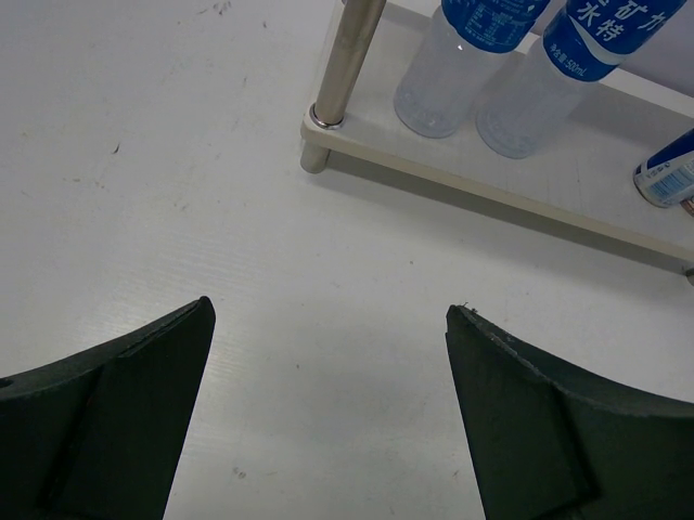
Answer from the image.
Lateral offset, tool tip to the blue label at (492, 26)? No need to be exact. Tell me briefly. 4 in right.
How far must you still advance to be level with the silver leg at (360, 18)? No need to be exact. Answer in a sentence. It's 8 in.
Tell me which way, left or right, the TCP should go for the silver leg at (360, 18). Tell me briefly. Should be right.
how far forward along the gripper's pointing direction is the blue label at (492, 26) relative to the finger tips
No need to be exact. Tell me briefly. Still 8 in.
